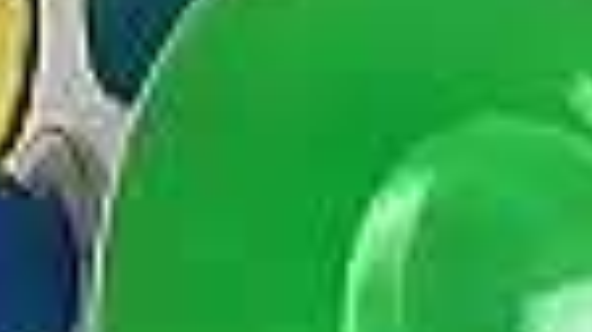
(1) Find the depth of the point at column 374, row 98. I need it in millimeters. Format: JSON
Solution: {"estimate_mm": 220}
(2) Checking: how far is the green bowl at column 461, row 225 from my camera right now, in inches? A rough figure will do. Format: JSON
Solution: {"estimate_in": 8}
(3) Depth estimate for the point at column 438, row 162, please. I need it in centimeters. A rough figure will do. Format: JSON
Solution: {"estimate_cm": 22}
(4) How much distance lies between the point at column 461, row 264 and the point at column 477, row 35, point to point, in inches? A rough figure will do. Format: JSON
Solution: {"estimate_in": 3}
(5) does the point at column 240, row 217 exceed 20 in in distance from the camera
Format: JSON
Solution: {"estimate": false}
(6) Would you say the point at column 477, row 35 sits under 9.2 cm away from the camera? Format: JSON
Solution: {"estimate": false}
